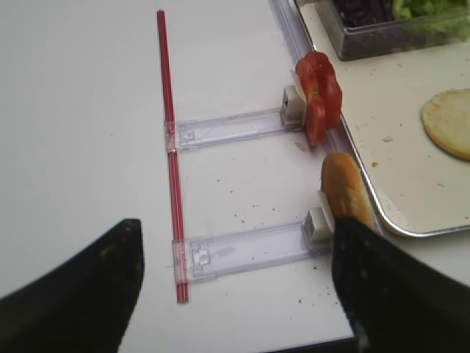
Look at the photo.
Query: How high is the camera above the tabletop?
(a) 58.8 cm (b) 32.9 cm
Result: b
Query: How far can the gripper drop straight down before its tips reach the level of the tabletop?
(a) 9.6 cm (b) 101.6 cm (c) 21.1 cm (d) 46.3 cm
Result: c
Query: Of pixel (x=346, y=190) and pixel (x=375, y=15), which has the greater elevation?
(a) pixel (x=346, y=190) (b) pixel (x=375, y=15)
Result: a
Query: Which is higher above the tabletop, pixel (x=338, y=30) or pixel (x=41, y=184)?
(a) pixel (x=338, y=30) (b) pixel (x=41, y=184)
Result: a
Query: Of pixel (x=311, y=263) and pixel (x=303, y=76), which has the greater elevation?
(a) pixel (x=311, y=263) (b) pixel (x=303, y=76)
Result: b
